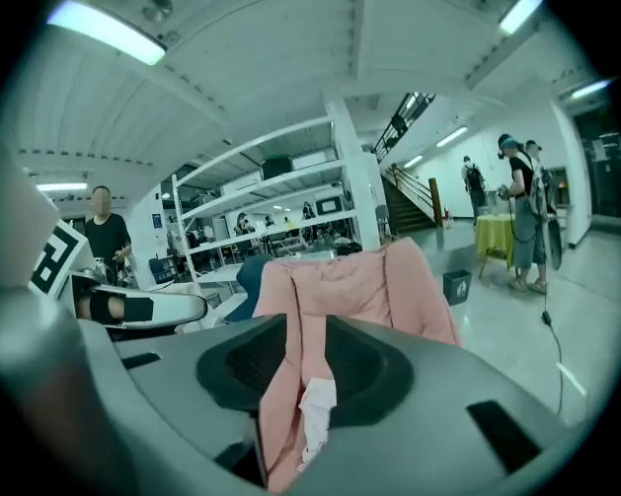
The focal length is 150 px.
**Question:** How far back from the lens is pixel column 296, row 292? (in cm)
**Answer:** 57.7 centimeters.

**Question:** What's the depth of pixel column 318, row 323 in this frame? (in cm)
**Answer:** 52.2 centimeters.

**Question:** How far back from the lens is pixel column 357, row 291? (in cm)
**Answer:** 51.1 centimeters.

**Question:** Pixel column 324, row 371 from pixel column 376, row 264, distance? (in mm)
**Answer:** 428 millimeters.

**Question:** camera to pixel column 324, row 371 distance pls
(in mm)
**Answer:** 428 millimeters.

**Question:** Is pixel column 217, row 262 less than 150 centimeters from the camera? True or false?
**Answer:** False.

